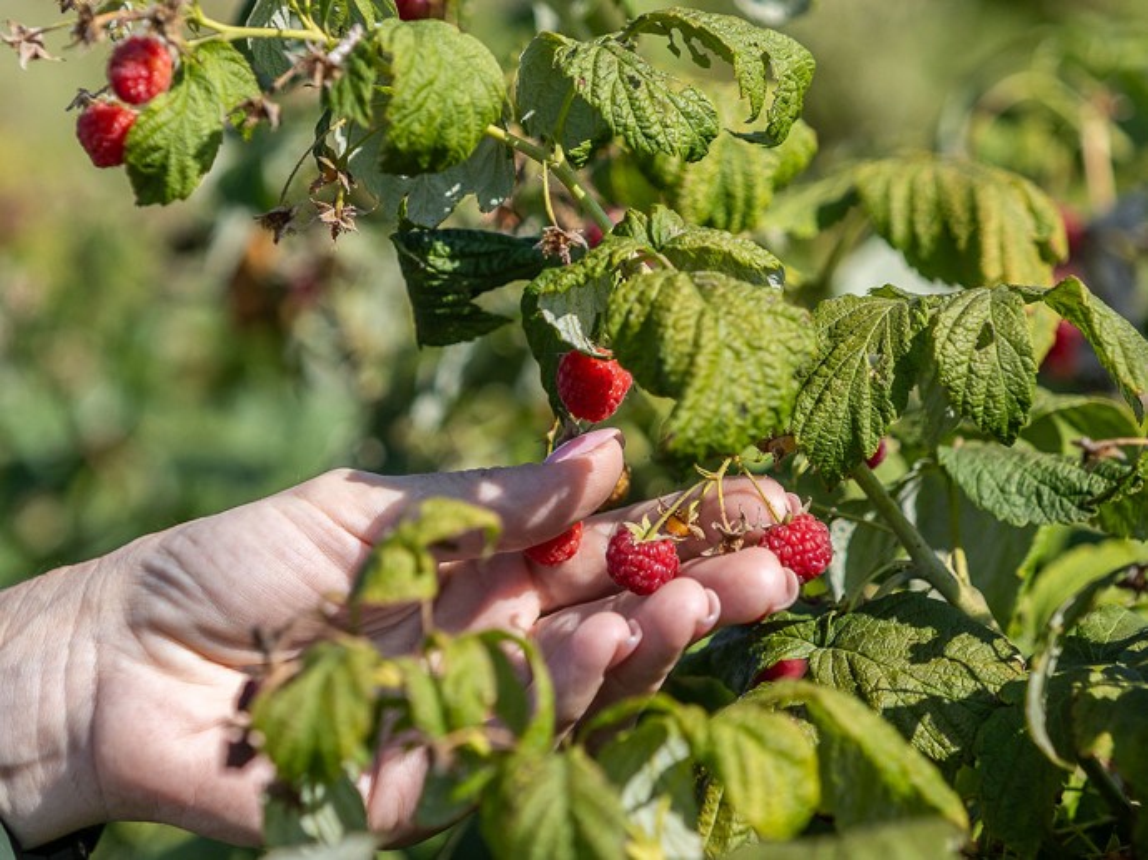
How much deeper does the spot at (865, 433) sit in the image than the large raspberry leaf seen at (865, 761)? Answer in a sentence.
The spot at (865, 433) sits deeper in the scene than the large raspberry leaf seen at (865, 761), by 0.072 m.
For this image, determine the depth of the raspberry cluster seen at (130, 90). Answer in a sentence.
The raspberry cluster seen at (130, 90) appears at a camera distance of 0.457 m.
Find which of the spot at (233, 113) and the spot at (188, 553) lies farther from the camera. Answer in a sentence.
Between the spot at (188, 553) and the spot at (233, 113), the one that lies farther from the camera is the spot at (188, 553).
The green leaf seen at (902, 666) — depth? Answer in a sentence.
The photo places the green leaf seen at (902, 666) at a depth of 0.511 m.
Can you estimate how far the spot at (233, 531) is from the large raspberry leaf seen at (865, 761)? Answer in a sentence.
The straight-line distance between the large raspberry leaf seen at (865, 761) and the spot at (233, 531) is 0.228 m.
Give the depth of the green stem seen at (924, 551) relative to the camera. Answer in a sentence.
Measured from the camera, the green stem seen at (924, 551) is 0.542 m away.
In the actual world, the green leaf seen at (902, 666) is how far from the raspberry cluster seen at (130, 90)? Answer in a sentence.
As the crow flies, the green leaf seen at (902, 666) to the raspberry cluster seen at (130, 90) is 0.240 m.
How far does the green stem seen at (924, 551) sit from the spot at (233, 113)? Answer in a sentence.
As the crow flies, the spot at (233, 113) to the green stem seen at (924, 551) is 0.221 m.
